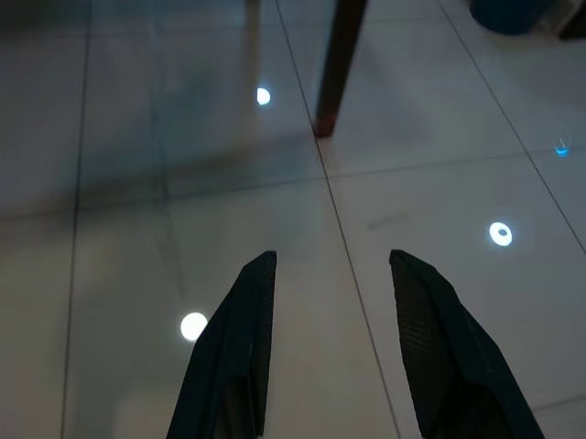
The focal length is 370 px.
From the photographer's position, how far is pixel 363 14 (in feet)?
2.136

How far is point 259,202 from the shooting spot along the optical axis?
2.776ft

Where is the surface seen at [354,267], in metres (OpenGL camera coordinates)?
(0.133, -0.115, -0.798)

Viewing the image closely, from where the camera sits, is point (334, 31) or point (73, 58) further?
point (73, 58)

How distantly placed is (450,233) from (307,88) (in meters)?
0.528

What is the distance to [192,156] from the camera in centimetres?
87.9

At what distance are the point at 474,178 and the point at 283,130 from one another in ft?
1.603

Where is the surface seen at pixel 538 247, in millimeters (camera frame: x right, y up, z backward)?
(557, -77, -841)

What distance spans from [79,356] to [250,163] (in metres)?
0.520

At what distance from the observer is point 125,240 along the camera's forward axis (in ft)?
2.590

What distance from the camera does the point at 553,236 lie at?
859 mm

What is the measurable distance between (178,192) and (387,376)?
581 millimetres

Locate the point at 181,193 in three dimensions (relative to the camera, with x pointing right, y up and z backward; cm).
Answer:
(-24.9, 4.6, -84.0)

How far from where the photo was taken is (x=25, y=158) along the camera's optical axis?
846mm

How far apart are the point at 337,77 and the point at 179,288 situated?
1.756 feet

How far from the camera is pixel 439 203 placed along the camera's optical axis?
874 millimetres

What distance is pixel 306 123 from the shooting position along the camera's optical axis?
37.60 inches

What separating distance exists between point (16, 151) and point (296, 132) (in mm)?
649

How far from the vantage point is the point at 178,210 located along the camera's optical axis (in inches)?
32.40
